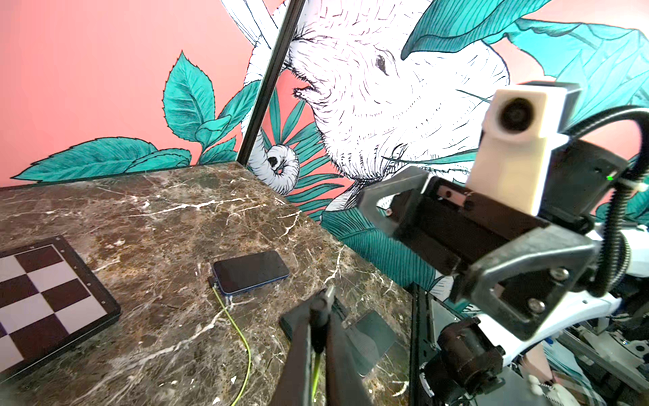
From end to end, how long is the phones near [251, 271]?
About 14.4 centimeters.

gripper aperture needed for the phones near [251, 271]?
About 6.9 centimeters.

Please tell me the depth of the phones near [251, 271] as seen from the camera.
About 44.9 centimeters.

